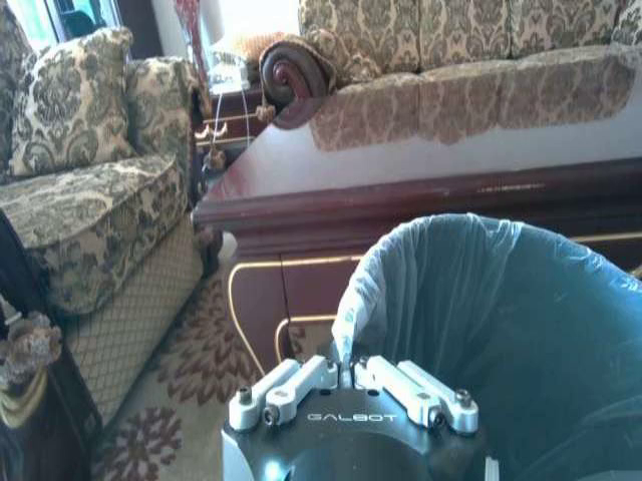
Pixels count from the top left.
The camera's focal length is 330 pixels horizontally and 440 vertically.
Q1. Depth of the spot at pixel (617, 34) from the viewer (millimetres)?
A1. 1838mm

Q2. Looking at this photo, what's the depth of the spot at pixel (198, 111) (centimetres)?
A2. 131.7cm

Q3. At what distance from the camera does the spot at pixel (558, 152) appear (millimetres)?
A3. 507mm

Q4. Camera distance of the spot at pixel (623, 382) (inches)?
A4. 8.3in

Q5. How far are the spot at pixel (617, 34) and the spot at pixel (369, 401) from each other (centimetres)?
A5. 254.0cm

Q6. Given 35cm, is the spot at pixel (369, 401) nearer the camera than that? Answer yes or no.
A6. yes

